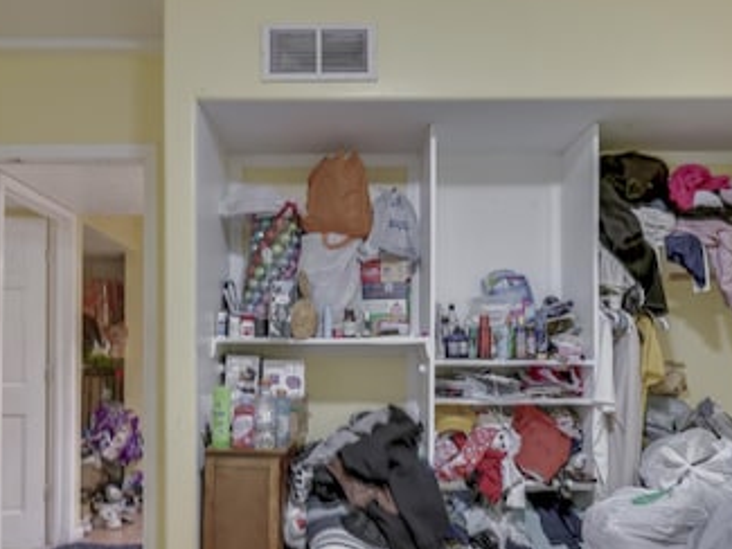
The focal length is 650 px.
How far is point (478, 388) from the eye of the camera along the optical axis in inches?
106

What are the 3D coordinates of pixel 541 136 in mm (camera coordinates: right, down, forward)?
(698, -549, 2853)

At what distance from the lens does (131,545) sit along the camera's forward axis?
3.81 m

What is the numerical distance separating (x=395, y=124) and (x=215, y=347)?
3.70ft

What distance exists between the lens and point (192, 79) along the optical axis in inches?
91.5

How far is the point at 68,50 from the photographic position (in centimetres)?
290

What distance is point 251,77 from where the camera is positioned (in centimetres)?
235

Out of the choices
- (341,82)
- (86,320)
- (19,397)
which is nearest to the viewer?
(341,82)

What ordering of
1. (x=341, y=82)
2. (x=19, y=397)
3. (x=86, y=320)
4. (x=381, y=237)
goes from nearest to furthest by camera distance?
(x=341, y=82)
(x=381, y=237)
(x=19, y=397)
(x=86, y=320)

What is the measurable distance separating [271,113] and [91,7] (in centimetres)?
89

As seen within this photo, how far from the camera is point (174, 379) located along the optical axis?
222 cm

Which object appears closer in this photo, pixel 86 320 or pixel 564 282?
pixel 564 282

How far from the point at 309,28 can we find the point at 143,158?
1.00m

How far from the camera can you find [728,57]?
252 centimetres

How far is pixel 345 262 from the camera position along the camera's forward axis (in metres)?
2.76

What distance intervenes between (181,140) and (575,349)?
5.69 feet

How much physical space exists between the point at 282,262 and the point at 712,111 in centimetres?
171

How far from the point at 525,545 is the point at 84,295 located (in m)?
4.16

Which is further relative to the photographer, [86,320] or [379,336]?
[86,320]

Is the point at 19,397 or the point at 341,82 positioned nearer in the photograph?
the point at 341,82

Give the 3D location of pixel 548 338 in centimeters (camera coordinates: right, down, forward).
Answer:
(74, 28, 279)

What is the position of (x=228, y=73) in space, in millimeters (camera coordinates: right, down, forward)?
(-497, -698, 2337)

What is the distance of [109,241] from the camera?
5.20m
